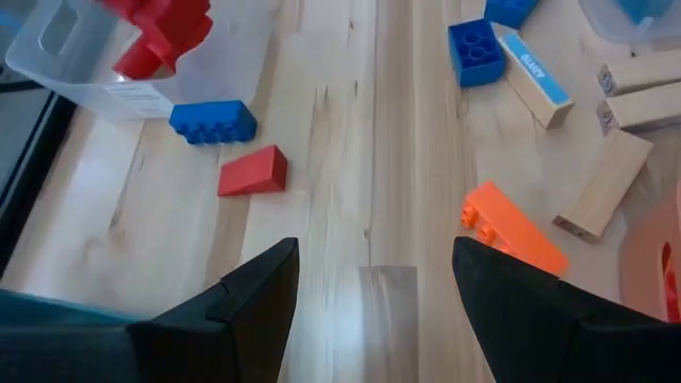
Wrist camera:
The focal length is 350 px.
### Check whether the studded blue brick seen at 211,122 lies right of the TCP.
No

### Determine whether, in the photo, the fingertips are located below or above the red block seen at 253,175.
Below

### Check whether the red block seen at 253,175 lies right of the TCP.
No

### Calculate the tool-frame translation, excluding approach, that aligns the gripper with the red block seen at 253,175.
0.080 m to the left / 0.021 m down

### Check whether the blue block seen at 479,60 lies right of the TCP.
Yes

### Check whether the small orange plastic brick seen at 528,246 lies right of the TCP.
Yes

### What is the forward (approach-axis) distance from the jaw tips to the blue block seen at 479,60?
0.186 m

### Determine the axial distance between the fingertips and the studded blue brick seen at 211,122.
0.188 m

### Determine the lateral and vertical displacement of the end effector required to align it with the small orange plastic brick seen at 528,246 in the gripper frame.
0.094 m to the right / 0.038 m down

